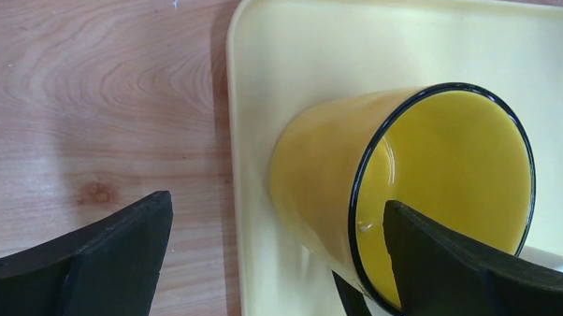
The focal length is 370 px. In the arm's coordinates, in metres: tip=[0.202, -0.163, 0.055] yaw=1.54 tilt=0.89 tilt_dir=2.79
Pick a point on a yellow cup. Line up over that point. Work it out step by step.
Yellow cup: at (443, 150)
Where the gripper would land: (246, 192)
Offset right in the image ≈ 0.081 m
Offset up in the image ≈ 0.024 m
Image right, in the arm's axes = (cos(yaw), sin(yaw)) = (cos(1.54), sin(1.54)) = (0.031, 1.000)
Image up, in the arm's axes = (-sin(yaw), cos(yaw)) = (-1.000, 0.031)
Move = offset right × image right + offset up × image up = 0.081 × (0.031, 1.000) + 0.024 × (-1.000, 0.031) = (-0.021, 0.082) m
Target = tip + move = (0.202, -0.163) + (-0.021, 0.082) = (0.181, -0.081) m
Length of the move = √((-0.021)² + 0.082²) = 0.085 m
Lined up to begin with (within 0.02 m)? 0.085 ≥ 0.02, so no
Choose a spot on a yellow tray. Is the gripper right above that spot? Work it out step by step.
Yellow tray: at (310, 42)
Where the gripper would land: (246, 192)
Offset right in the image ≈ 0.034 m
Offset up in the image ≈ 0.079 m
Image right, in the arm's axes = (cos(yaw), sin(yaw)) = (cos(1.54), sin(1.54)) = (0.031, 1.000)
Image up, in the arm's axes = (-sin(yaw), cos(yaw)) = (-1.000, 0.031)
Move = offset right × image right + offset up × image up = 0.034 × (0.031, 1.000) + 0.079 × (-1.000, 0.031) = (-0.078, 0.036) m
Target = tip + move = (0.202, -0.163) + (-0.078, 0.036) = (0.124, -0.127) m
Length of the move = √((-0.078)² + 0.036²) = 0.086 m
Lined up (within 0.02 m)? 0.086 ≥ 0.02, so no
